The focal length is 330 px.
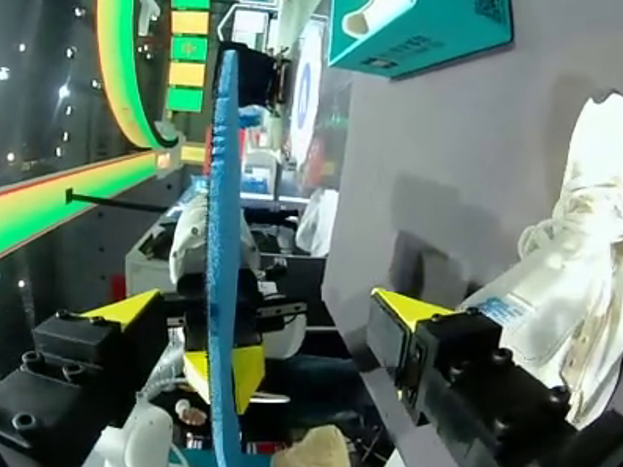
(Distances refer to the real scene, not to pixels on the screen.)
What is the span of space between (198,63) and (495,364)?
26.212 feet

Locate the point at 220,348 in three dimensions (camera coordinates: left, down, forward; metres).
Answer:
(0.036, 0.049, 0.130)

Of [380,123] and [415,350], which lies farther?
[380,123]

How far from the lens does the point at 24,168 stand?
447.1 centimetres

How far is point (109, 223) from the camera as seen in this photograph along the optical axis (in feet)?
22.453

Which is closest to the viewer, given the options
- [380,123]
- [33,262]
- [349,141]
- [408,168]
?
[408,168]

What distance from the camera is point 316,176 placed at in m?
4.093

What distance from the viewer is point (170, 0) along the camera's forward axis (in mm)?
5819

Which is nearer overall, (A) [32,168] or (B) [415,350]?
(B) [415,350]

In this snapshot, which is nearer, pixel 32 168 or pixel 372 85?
pixel 372 85

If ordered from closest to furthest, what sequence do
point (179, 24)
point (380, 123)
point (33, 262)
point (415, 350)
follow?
point (415, 350) < point (380, 123) < point (33, 262) < point (179, 24)

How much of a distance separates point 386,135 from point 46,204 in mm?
7085

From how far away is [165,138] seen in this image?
282.27 inches

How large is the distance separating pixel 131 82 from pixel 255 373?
789.2cm

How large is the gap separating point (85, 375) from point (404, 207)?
0.568 metres

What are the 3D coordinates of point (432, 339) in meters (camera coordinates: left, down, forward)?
(-0.033, 0.029, 0.083)

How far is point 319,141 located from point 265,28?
4.211 metres

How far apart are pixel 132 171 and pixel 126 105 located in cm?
163.1

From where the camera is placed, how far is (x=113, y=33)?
537.2 centimetres

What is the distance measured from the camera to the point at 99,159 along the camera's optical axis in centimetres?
679.8

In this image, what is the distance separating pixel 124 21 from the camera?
5.229 meters

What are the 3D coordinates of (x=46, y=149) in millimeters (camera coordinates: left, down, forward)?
(5280, -1473, 4964)

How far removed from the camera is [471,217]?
0.395 meters
